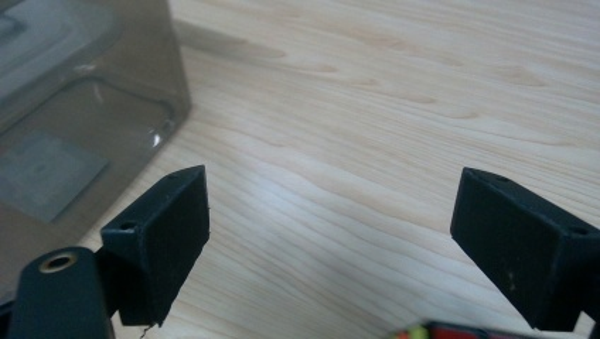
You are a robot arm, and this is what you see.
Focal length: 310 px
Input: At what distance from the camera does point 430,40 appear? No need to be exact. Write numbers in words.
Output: Twenty-nine centimetres
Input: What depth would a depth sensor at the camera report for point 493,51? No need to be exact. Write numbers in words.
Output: Twenty-eight centimetres
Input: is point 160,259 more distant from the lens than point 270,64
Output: No
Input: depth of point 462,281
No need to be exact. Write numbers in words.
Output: Seventeen centimetres
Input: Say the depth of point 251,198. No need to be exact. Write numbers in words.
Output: Nineteen centimetres
